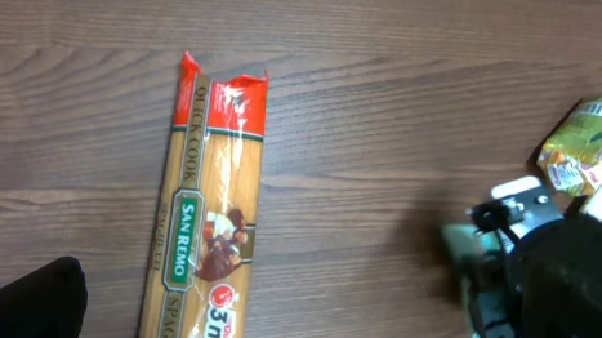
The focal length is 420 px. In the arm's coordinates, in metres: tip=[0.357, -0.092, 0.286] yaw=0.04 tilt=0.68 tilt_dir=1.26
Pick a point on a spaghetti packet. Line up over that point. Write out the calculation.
Spaghetti packet: at (206, 249)
Where the gripper would land: (210, 229)
Gap right in the image ≈ -0.002 m
Gap up in the image ≈ -0.016 m
Image right, in the arm's axes = (cos(yaw), sin(yaw)) = (cos(0.04), sin(0.04)) = (0.999, 0.040)
Image up, in the arm's axes = (-sin(yaw), cos(yaw)) = (-0.040, 0.999)
Move = gap right · image right + gap up · image up = -0.002 · (0.999, 0.040) + (-0.016) · (-0.040, 0.999) = (-0.001, -0.016) m
Goal = tip + move = (0.357, -0.092) + (-0.001, -0.016) = (0.356, -0.108) m
Length of the move = √((-0.001)² + (-0.016)²) = 0.016 m
Lined up before moving (within 0.02 m)? 0.016 < 0.02, so yes
